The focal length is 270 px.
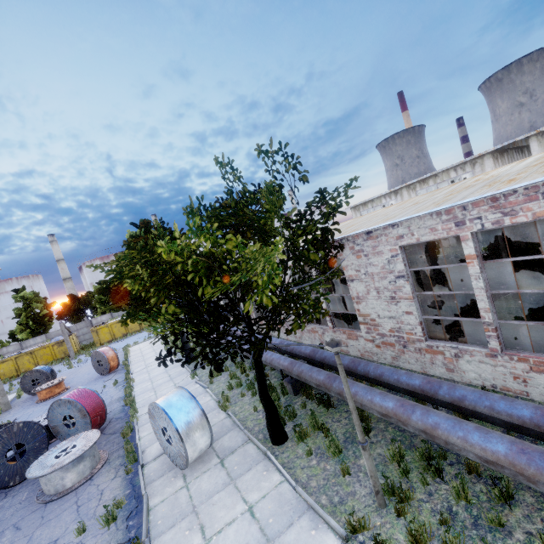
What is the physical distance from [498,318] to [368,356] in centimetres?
468

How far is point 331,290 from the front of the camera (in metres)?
16.3

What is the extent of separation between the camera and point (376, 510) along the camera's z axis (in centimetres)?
515

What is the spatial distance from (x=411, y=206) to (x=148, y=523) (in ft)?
39.5

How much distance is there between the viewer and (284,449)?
294 inches

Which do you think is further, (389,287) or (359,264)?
(359,264)

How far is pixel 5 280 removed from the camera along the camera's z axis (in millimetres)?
60688

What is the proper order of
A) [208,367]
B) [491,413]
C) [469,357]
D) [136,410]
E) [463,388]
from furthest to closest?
[208,367]
[136,410]
[469,357]
[463,388]
[491,413]

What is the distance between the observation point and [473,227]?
6.55 meters

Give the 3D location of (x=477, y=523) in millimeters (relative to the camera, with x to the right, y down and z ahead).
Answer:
(3375, 4130, 4473)

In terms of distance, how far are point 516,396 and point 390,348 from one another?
11.7 ft

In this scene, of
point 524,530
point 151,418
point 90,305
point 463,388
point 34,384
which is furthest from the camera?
point 90,305

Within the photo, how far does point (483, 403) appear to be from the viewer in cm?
531

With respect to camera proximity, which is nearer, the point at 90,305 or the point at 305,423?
the point at 305,423

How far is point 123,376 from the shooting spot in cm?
1938

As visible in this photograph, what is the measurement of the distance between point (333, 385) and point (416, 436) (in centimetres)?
220

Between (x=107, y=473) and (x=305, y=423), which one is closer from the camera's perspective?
(x=305, y=423)

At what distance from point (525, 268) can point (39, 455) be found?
2505 cm

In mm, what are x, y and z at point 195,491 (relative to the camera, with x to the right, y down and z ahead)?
(-1966, 5617, 6953)

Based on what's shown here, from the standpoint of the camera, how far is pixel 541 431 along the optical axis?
14.9ft

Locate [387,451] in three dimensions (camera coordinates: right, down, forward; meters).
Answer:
(2.70, 4.21, 6.37)

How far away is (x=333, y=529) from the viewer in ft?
16.5

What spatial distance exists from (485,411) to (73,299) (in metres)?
55.0
